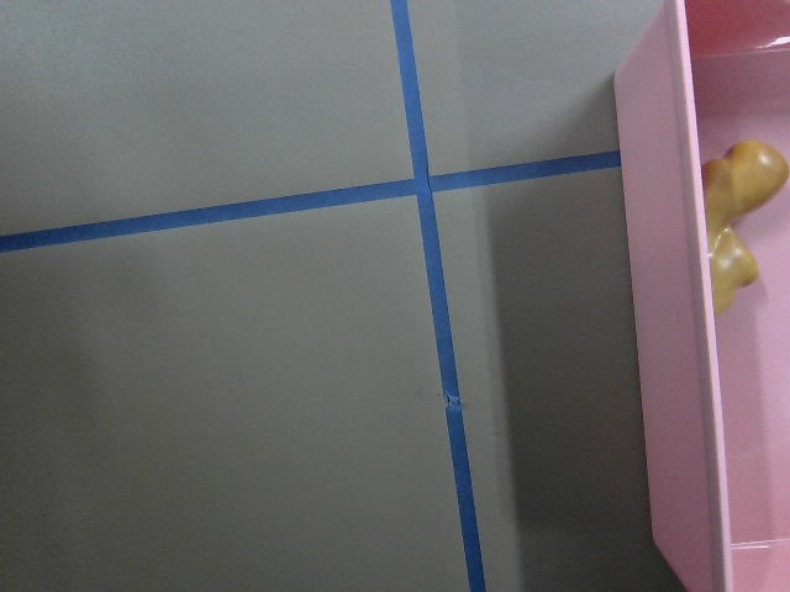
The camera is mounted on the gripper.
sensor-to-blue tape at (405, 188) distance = 0.351 m
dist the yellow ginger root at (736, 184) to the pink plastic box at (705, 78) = 0.075 m
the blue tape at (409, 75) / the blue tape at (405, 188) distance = 0.068 m
